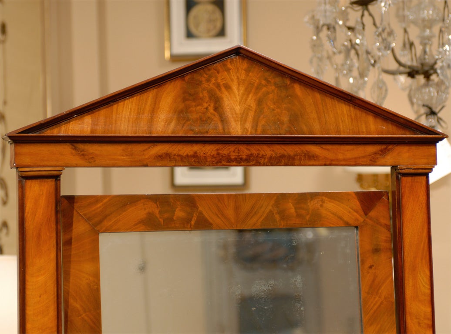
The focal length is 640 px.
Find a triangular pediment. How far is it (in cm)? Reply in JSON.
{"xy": [232, 106], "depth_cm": 137.6}
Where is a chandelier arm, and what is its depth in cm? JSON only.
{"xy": [404, 64], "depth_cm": 270.7}
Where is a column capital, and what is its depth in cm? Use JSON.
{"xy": [40, 172], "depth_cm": 129.8}
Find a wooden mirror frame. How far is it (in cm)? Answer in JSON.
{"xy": [221, 140], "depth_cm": 135.7}
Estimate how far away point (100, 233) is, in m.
1.344
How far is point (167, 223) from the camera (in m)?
1.359
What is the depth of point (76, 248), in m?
1.326
